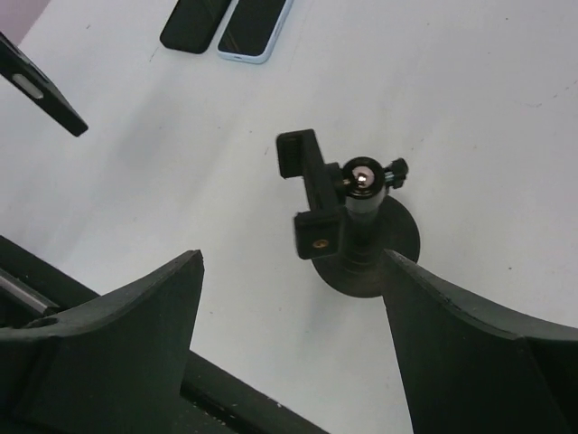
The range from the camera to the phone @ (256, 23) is 0.467 metres.
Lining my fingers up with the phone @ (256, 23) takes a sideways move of 0.048 metres to the left.
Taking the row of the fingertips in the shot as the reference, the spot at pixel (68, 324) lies below it.
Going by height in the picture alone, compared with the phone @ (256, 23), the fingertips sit lower.
